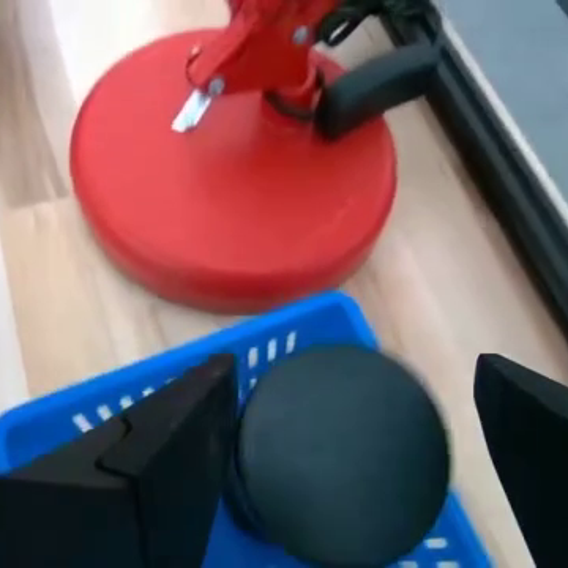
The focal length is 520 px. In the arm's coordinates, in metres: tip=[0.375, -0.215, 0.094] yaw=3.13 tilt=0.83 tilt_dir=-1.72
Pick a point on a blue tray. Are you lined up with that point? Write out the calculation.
Blue tray: pixel (321, 321)
Spot straight below the gripper: (357, 375)
Error right in the image ≈ 0.001 m
Error up in the image ≈ 0.032 m
Image right, in the arm's axes = (cos(yaw), sin(yaw)) = (cos(3.13), sin(3.13)) = (-1.000, 0.012)
Image up, in the arm's axes = (-sin(yaw), cos(yaw)) = (-0.012, -1.000)
Move = error right × image right + error up × image up = 0.001 × (-1.000, 0.012) + 0.032 × (-0.012, -1.000) = (-0.001, -0.032) m
New position = tip + move = (0.375, -0.215) + (-0.001, -0.032) = (0.374, -0.247) m
Length of the move = √((-0.001)² + (-0.032)²) = 0.032 m
Lined up (within 0.02 m)? 0.032 ≥ 0.02, so no
